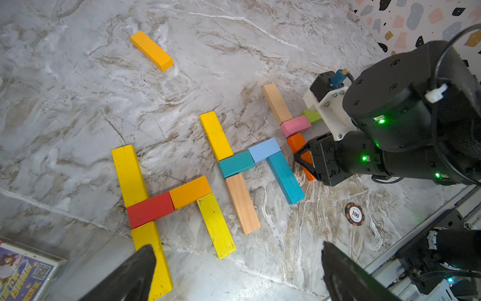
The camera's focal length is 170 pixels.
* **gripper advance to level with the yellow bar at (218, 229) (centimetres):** 12.1
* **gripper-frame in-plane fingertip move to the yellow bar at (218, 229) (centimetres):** left 3.0, down 12.1
